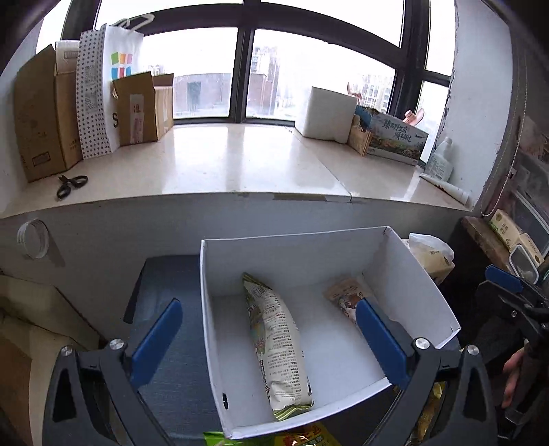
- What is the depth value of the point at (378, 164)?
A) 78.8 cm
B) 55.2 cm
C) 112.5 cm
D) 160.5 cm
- B
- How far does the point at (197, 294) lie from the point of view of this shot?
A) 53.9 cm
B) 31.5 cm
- B
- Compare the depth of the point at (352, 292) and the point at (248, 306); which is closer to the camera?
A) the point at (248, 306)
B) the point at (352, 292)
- A
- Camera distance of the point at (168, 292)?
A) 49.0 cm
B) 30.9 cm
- B
